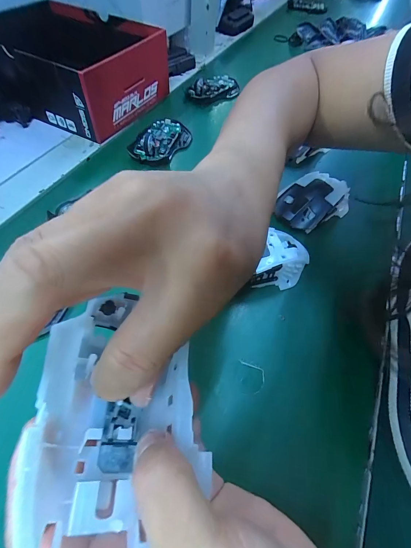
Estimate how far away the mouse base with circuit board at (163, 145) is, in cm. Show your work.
Opposite edges: (138, 162), (182, 124)
True span ≈ 8.3 cm
Span in pixels = √((182 − 138)² + (162 − 124)²) = 58 px
Focal length ≈ 280 px
Depth = focal length × true span ÷ span in pixels = 280 × 8.3 ÷ 58 = 40.1 cm
